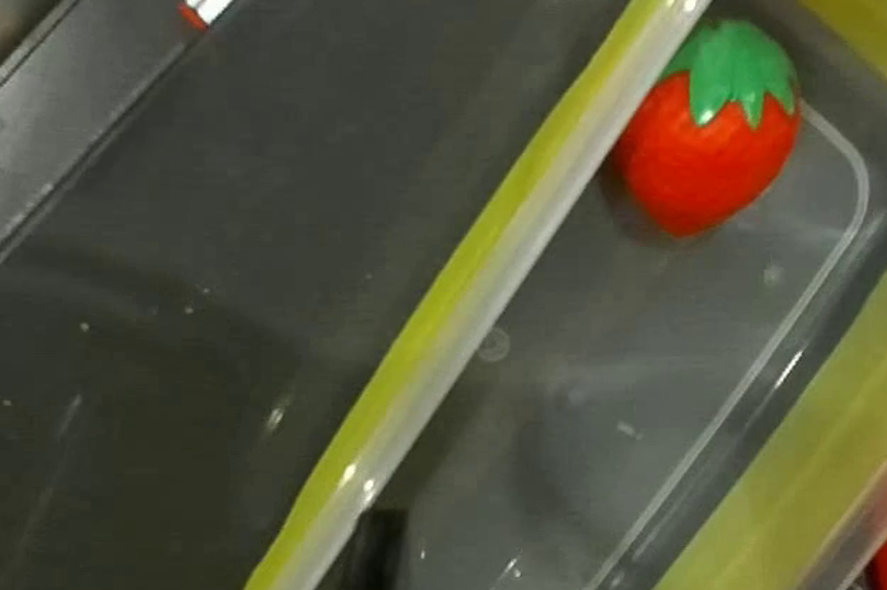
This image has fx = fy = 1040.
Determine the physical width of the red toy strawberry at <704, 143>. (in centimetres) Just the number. 3.7
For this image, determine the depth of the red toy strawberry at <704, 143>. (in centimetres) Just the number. 24.9
